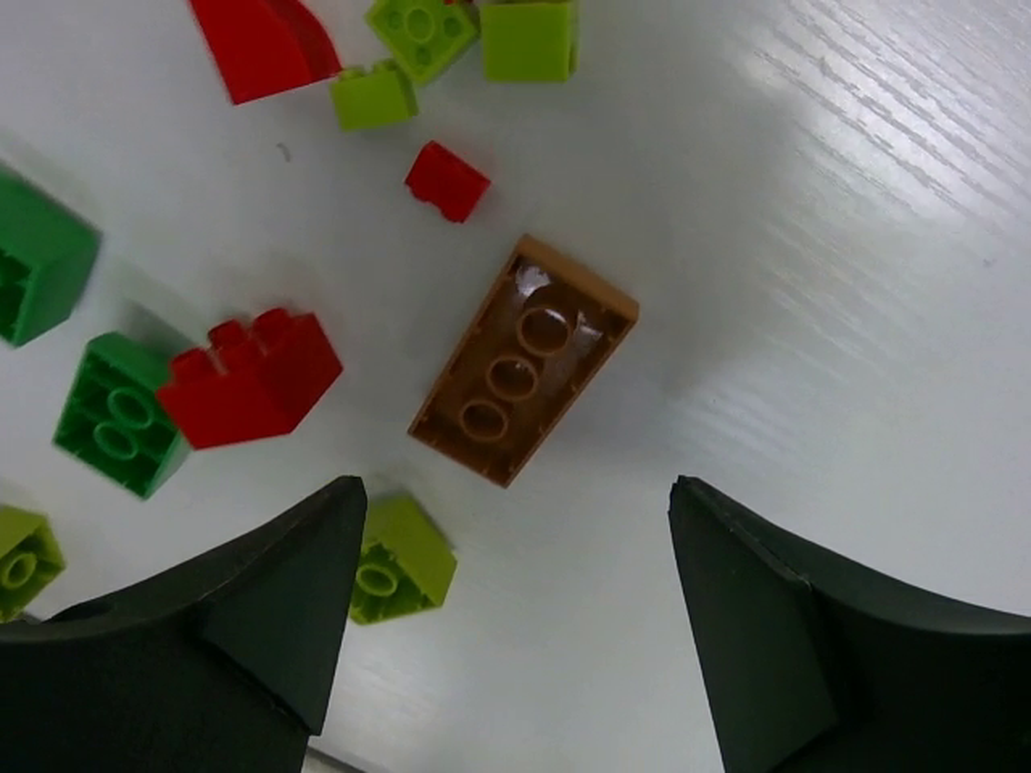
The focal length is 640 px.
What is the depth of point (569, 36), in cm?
11.3
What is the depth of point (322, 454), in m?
0.20
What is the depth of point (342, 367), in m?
0.18
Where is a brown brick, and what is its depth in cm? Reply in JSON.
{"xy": [524, 358], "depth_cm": 15.4}
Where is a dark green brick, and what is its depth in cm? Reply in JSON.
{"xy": [116, 414], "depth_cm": 17.6}
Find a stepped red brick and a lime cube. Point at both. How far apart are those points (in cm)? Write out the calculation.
Stepped red brick: at (252, 377), depth ≈ 14.9 cm
Lime cube: at (395, 558), depth ≈ 18.6 cm
Offset across the image ≈ 5.8 cm
Depth offset = 18.6 - 14.9 = 3.7 cm
Straight-line distance = sqrt(offset across the image^2 + depth offset^2) = sqrt(5.8^2 + 3.7^2) = 6.9 cm
